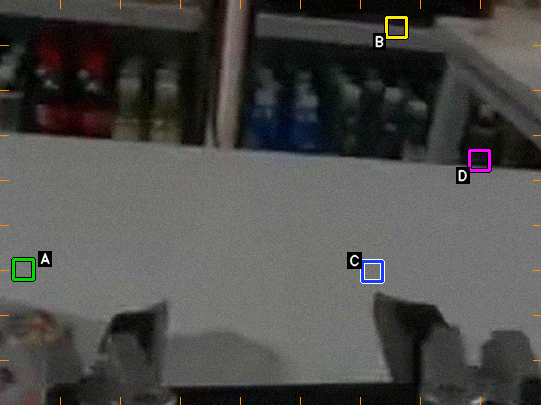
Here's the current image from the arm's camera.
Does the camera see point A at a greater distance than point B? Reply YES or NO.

NO

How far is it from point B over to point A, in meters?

around 1.024 meters

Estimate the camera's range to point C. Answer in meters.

around 0.443 meters

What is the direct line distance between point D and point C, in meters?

around 1.066 meters

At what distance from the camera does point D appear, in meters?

around 1.442 meters

